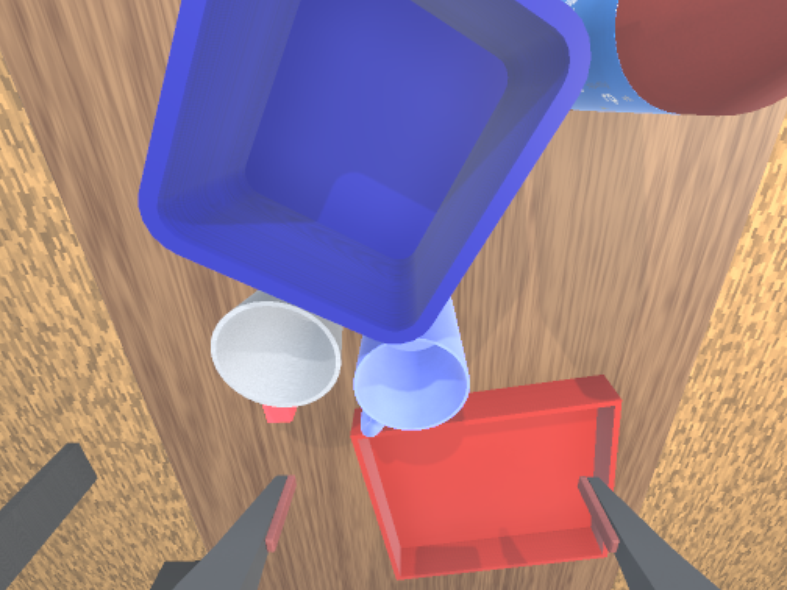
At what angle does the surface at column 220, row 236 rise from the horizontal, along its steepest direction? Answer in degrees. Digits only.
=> 90
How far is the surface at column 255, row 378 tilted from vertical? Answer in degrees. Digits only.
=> 8
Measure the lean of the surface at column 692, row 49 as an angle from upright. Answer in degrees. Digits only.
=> 29
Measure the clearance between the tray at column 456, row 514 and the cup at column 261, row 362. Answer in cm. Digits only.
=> 9
